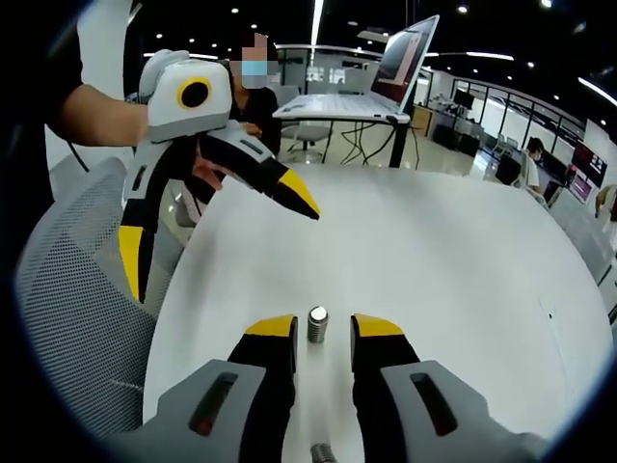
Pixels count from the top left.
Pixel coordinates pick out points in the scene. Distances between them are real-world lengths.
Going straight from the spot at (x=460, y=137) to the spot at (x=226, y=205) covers 5.193 m.
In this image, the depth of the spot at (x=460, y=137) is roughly 3.558 m.
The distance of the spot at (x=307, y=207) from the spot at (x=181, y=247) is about 0.209 m.
